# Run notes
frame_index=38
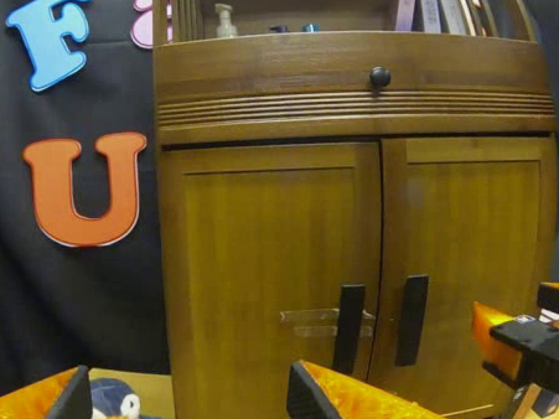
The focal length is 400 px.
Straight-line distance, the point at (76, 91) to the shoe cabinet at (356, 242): 74.8 cm.
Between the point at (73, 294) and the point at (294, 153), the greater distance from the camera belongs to the point at (73, 294).
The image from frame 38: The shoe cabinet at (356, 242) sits 47.1 cm from the camera.
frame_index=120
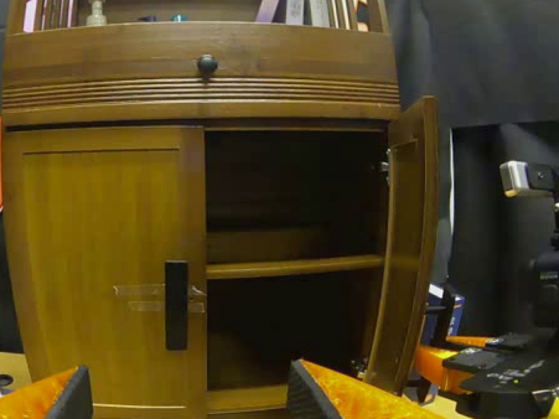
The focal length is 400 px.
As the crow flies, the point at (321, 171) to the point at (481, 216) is 59.5 cm.
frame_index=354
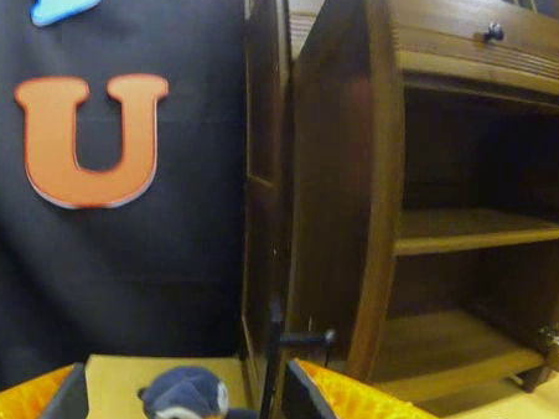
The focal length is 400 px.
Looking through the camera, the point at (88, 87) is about 66.8 cm away.
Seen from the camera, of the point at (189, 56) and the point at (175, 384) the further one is the point at (189, 56).
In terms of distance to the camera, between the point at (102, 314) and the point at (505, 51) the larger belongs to the point at (102, 314).
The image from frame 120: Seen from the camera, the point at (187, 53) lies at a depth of 45.5 cm.
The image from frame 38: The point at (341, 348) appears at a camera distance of 45.8 cm.
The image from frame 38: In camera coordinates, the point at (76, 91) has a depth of 80.4 cm.
